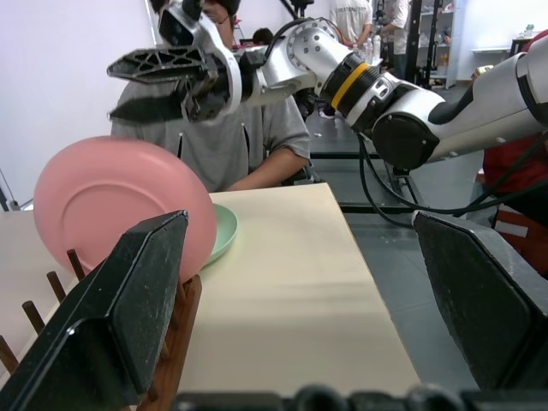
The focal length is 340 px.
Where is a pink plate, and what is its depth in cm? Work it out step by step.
Pixel: (105, 184)
Edges: (34, 198), (215, 214)
Size in the image = √((215 - 34)² + (214 - 198)²) = 182 px
True size ≈ 17.8 cm
Distance = focal length × true size / size in the image = 340 × 17.8 / 182 = 33.3 cm
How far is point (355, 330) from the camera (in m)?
0.341
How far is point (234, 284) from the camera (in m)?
0.421
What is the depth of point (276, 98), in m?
0.375
